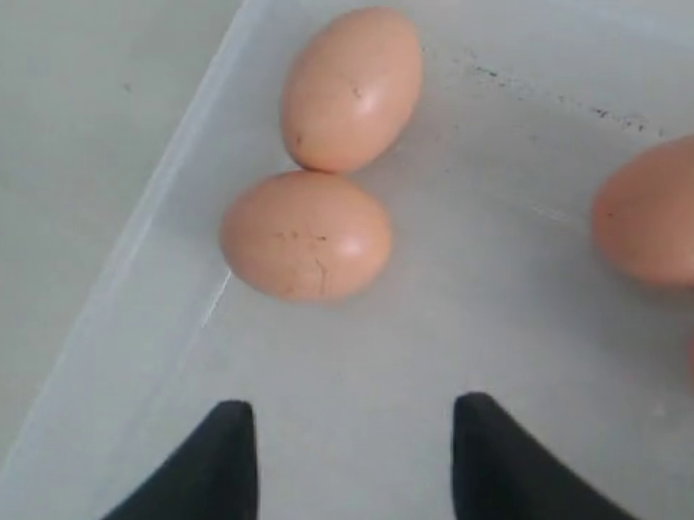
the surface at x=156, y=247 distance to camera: 11.1 in
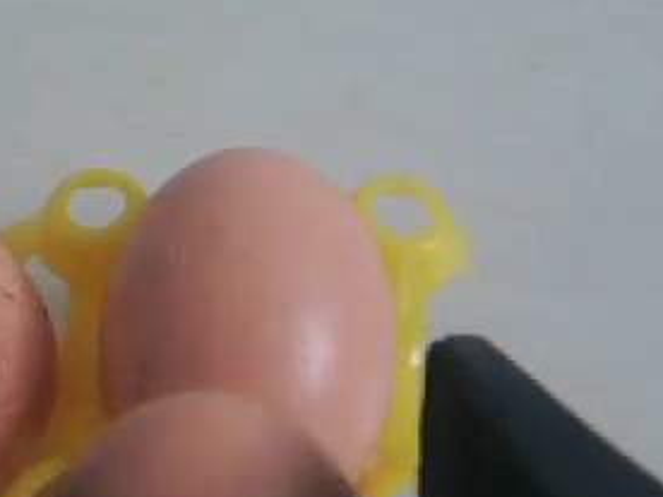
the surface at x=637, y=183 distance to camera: 9.4 in
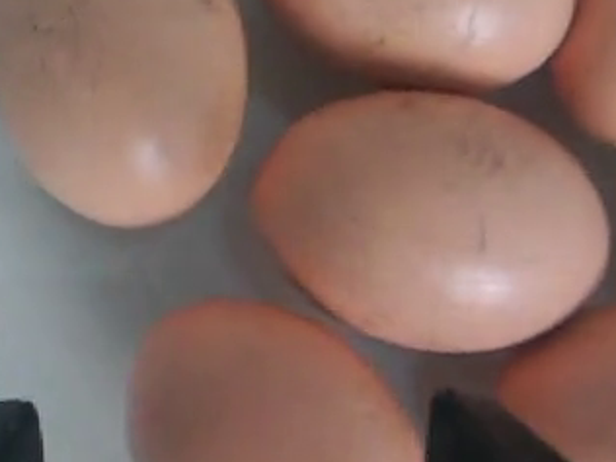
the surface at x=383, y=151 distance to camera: 5.8 in
